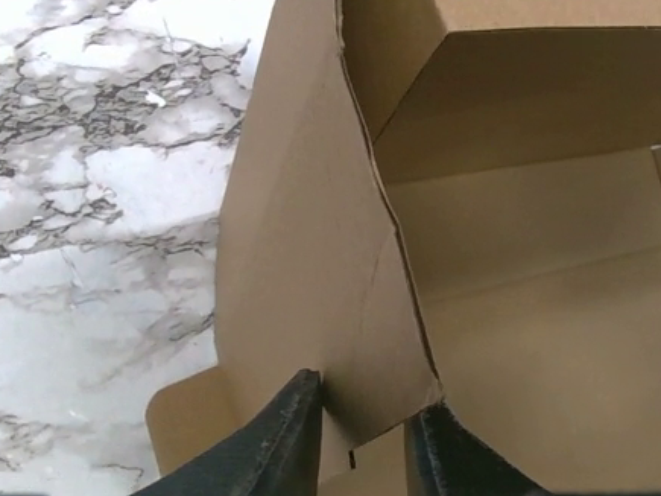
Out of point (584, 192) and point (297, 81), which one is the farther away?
point (584, 192)
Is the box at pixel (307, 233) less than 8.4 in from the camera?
yes
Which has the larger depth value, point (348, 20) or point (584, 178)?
point (584, 178)
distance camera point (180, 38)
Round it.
13 in
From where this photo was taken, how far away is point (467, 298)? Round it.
12 in
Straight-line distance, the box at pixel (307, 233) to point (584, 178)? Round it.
10 in
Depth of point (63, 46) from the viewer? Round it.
12 in
